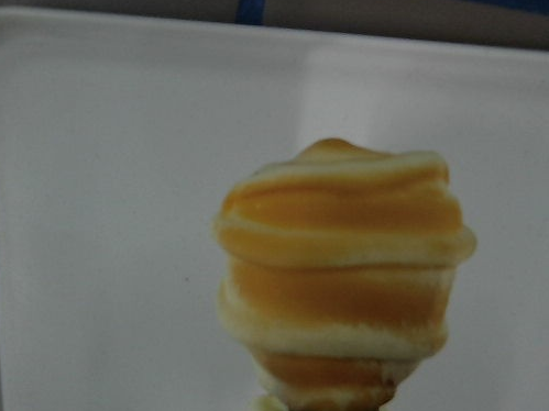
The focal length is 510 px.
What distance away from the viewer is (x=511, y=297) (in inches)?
8.05

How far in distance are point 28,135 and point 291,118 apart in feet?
0.343

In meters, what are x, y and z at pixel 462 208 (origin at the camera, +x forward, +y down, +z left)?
(0.197, 0.001, -0.073)

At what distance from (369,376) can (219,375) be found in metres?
0.125

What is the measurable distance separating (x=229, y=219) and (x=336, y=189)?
0.026 m

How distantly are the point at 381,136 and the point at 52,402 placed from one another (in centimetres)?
19.0

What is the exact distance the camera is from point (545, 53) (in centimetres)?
17.9

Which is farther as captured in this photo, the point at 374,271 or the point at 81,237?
the point at 81,237

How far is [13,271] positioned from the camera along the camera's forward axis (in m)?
0.222

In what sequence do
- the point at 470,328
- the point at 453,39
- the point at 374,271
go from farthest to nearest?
the point at 470,328 → the point at 453,39 → the point at 374,271

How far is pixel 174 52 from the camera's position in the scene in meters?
0.193

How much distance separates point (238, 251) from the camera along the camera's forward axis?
11.6cm

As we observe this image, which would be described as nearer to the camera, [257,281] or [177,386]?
[257,281]

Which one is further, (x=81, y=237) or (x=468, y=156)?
(x=81, y=237)

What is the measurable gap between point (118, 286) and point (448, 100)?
0.502 ft

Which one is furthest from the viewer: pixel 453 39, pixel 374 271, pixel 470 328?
pixel 470 328

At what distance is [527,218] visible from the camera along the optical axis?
7.71 inches

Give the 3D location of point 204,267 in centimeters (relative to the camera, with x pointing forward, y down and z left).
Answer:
(21.3, 2.6, 2.9)

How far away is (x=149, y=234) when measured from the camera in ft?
0.695

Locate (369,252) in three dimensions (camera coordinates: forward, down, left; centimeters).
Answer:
(11.2, 1.0, -2.1)

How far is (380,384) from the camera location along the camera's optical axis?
0.116m

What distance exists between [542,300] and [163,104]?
17.0 centimetres

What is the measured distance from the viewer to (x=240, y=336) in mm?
119
